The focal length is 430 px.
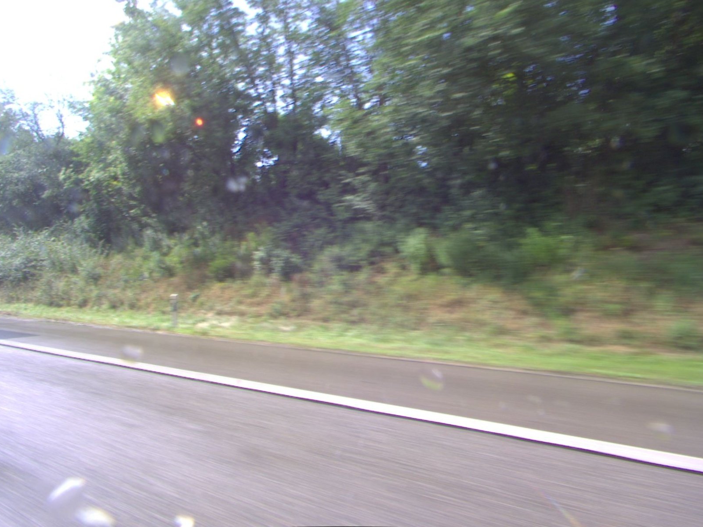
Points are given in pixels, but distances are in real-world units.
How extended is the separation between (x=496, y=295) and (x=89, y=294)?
1833cm

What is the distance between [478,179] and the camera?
1298 centimetres

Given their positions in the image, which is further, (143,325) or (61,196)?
(61,196)

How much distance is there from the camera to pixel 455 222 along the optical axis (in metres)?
13.6

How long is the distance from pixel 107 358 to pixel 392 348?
540cm

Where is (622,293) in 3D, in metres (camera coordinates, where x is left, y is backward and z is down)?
(-6.01, -9.71, 0.63)

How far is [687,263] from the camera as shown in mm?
9653

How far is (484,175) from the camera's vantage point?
13052 millimetres

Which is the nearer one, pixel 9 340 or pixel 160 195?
pixel 9 340

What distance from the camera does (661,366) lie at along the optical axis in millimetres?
7928

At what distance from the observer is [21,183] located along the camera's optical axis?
102 ft

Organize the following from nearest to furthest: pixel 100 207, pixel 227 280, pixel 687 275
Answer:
pixel 687 275, pixel 227 280, pixel 100 207

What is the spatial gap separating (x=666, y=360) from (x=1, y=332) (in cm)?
1556

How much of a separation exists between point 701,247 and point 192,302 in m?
15.4

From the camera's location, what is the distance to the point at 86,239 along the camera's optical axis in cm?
2381

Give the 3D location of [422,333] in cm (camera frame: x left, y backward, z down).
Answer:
(-177, -1087, 169)

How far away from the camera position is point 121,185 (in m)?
25.8

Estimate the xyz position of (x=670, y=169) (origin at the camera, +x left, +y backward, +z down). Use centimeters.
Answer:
(-851, -1177, -240)

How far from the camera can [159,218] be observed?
23.6m

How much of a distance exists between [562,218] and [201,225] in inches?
614

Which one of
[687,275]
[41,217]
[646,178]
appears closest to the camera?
[687,275]

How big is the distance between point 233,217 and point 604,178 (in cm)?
1540

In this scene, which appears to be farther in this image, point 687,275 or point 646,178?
point 646,178
